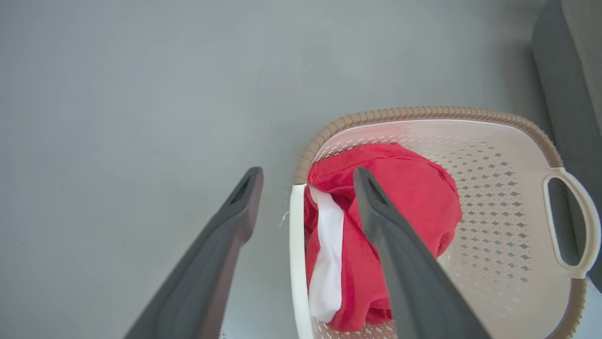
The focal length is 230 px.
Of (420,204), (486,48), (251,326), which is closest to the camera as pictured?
(420,204)

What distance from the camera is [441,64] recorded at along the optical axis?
38.9 cm

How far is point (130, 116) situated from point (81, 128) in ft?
0.190

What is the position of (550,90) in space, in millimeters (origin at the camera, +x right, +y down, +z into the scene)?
(437, -125, 378)

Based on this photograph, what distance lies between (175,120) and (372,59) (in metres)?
0.303

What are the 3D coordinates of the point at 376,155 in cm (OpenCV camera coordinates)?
(7.0, -0.6, 21.3)

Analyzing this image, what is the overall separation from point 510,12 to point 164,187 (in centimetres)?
70.5

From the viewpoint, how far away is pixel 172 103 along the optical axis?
0.296 meters

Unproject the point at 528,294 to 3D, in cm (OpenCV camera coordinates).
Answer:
(23.8, 13.9, 22.5)

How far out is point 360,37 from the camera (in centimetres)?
36.4

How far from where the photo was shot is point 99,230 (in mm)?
260

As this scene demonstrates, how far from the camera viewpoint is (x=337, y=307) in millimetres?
181

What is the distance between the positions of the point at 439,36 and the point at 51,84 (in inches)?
22.94

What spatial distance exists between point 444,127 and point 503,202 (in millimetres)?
133

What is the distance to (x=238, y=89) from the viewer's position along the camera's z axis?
31.5 centimetres

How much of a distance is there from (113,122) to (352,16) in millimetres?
376

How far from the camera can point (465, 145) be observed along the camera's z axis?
0.860ft

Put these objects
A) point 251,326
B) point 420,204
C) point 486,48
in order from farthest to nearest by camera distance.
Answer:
point 486,48 → point 251,326 → point 420,204

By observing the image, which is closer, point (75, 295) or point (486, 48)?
point (75, 295)

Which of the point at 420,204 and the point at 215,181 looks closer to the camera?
the point at 420,204

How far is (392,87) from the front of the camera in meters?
0.363

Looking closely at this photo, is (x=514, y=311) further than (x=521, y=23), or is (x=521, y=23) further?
(x=521, y=23)

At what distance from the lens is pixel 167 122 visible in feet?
0.956
